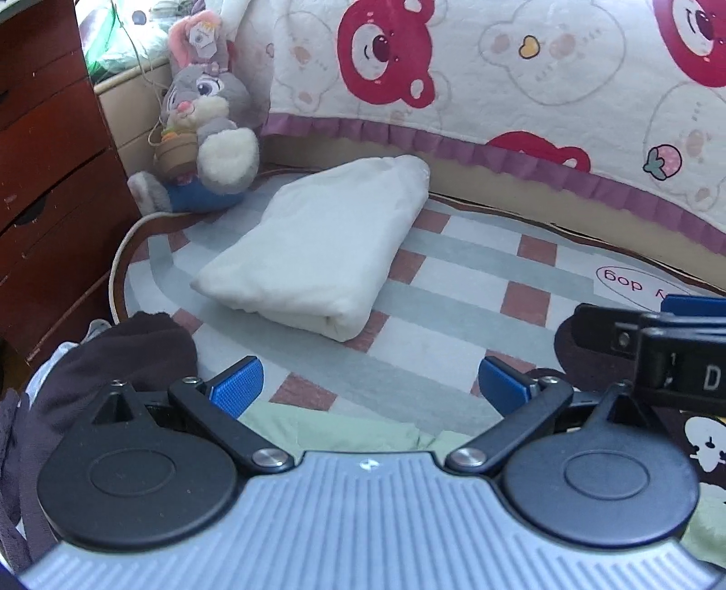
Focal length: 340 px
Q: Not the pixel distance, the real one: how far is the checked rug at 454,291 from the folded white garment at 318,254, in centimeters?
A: 19.7
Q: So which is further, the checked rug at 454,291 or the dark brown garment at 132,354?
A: checked rug
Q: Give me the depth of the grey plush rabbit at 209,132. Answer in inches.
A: 21.5
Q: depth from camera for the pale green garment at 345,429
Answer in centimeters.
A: 33.3
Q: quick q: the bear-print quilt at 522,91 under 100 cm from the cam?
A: yes
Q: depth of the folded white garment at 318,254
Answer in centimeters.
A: 44.9
